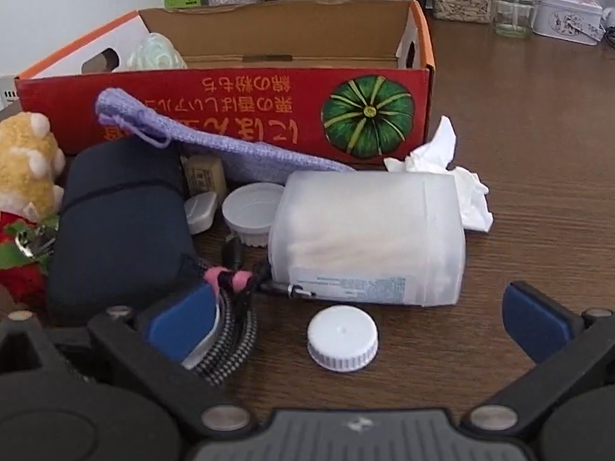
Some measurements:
Width-wise, the white bottle cap comes in at 1.2 in.
The direct distance between the frosted plastic jar located at x=370, y=239 and the white bottle cap located at x=342, y=337 works out to 1.7 in.
In this image, the depth of the white bottle cap is roughly 7.2 in.
